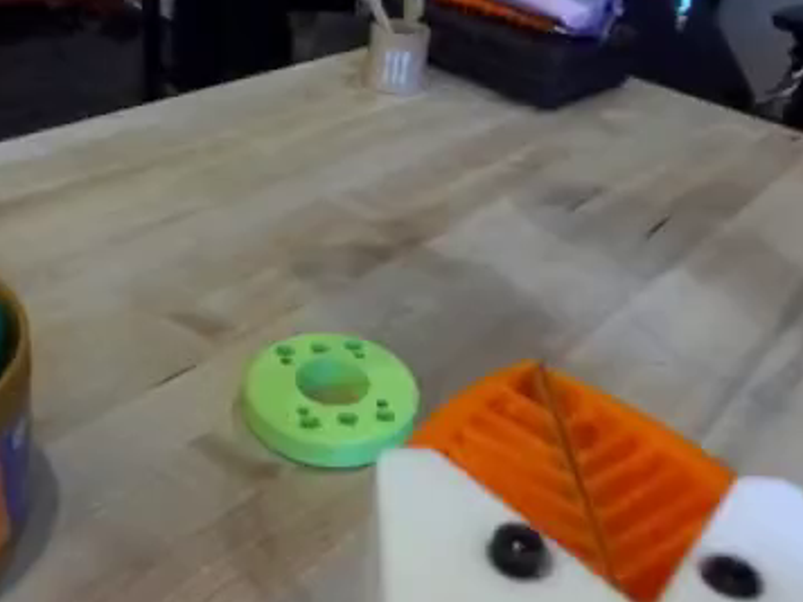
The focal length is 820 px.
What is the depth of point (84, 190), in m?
0.597
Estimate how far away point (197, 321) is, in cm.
48.2
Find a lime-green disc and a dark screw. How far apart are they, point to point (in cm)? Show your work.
Lime-green disc: at (332, 395), depth: about 42.9 cm
Dark screw: at (517, 553), depth: about 10.8 cm
Offset in the image plane: about 2.6 cm
Depth offset = 42.9 - 10.8 = 32.1 cm
Distance = sqrt(offset in the image plane^2 + depth offset^2) = sqrt(2.6^2 + 32.1^2) = 32.2 cm
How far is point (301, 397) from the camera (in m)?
0.406
